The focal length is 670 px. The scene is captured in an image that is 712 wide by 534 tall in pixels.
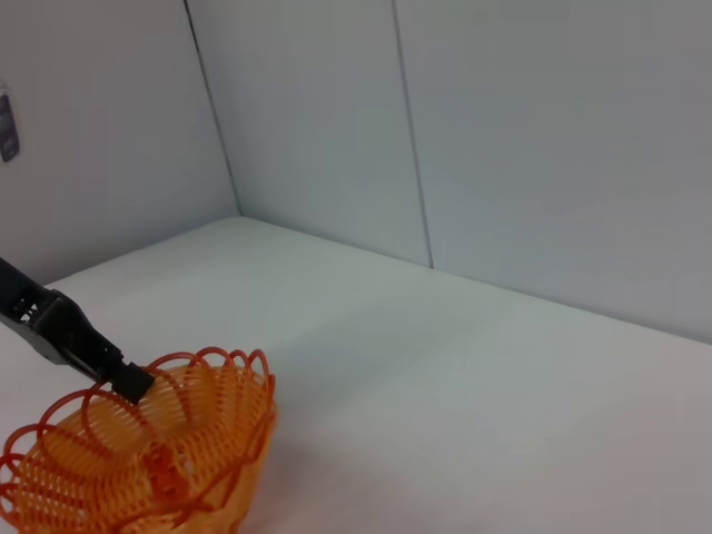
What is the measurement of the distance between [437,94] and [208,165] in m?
0.46

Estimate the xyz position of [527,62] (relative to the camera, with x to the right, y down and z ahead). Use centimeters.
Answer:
(11.1, -13.9, 45.8)

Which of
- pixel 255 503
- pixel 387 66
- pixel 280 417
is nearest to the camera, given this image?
pixel 255 503

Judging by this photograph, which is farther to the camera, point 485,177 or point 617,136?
point 485,177

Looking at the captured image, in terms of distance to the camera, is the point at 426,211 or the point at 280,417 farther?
the point at 426,211

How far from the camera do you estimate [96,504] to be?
36.9cm

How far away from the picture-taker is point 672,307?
1.452 ft

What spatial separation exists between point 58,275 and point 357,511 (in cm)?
61.1

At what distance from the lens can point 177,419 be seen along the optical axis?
16.19 inches

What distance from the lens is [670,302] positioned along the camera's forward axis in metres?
0.44

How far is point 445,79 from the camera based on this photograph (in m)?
0.53

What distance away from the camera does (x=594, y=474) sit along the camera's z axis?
35.1 centimetres

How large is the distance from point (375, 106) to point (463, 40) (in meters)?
0.13

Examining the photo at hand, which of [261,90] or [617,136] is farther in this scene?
[261,90]

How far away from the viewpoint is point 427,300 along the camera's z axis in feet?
1.88

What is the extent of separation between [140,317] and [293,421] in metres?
0.28

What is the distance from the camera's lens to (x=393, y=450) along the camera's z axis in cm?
40.0

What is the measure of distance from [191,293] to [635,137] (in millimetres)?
453

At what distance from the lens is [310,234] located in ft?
2.63

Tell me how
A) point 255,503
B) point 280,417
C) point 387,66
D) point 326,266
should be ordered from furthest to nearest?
point 326,266
point 387,66
point 280,417
point 255,503

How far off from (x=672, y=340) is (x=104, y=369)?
1.168ft

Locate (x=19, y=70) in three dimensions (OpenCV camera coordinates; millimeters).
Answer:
(-384, -221, 760)

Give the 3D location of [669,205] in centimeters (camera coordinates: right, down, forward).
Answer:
(18.7, -3.9, 41.6)
